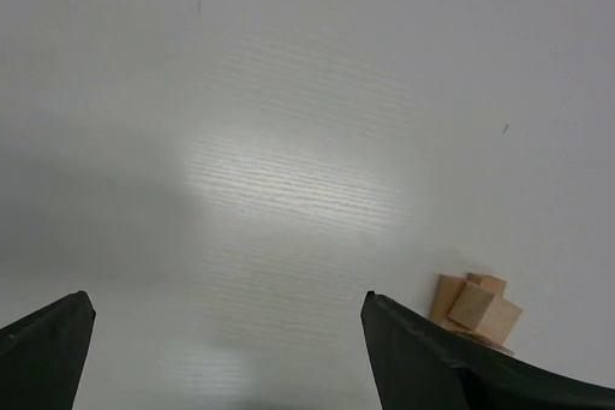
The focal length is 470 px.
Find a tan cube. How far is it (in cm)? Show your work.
Position in the image: (483, 310)
Endpoints: (474, 331), (496, 293)
Apparent size = √((496 - 474)² + (331 - 293)²) = 44 px
Actual size ≈ 3.0 cm
Depth = focal length · actual size / apparent size = 470 · 3.0 / 44 = 32.0 cm
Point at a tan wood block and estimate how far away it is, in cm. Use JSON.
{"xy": [485, 280], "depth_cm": 35.5}
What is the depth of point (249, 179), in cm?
30.8
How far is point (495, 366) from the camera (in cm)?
8.5
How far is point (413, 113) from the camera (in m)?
0.326
